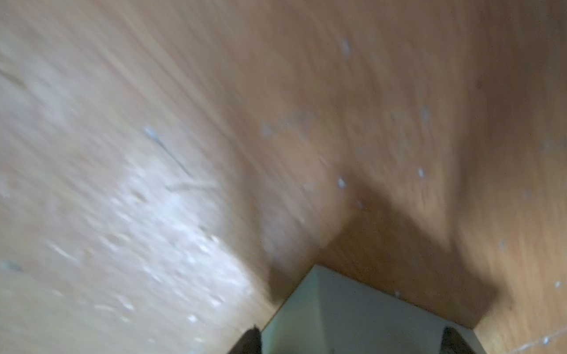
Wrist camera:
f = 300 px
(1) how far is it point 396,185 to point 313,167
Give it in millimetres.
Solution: 29
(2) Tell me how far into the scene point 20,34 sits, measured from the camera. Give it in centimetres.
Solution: 7.3
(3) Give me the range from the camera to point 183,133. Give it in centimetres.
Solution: 8.3
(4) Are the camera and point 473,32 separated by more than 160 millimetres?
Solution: No
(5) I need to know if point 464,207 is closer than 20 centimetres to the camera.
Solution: Yes
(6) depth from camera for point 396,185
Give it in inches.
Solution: 3.6
